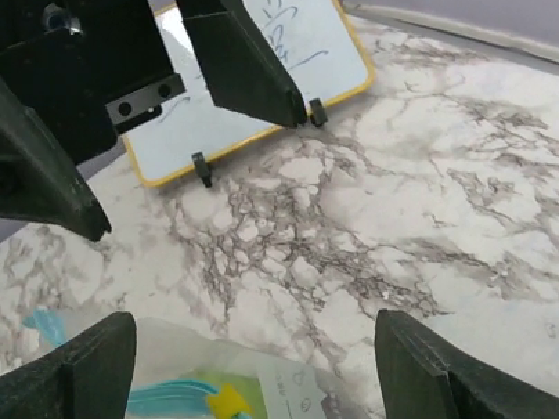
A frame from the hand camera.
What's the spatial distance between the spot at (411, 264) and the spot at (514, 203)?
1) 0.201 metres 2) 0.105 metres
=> 2)
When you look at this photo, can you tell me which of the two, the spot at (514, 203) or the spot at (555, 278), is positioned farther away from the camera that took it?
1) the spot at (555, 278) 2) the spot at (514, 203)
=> 2)
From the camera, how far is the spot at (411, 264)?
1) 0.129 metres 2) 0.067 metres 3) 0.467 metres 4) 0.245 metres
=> 3)
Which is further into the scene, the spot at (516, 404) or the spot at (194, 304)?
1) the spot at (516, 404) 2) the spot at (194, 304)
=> 2)
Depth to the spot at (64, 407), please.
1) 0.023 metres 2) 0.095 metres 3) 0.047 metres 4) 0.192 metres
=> 2)
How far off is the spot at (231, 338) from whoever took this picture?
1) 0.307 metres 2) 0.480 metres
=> 2)
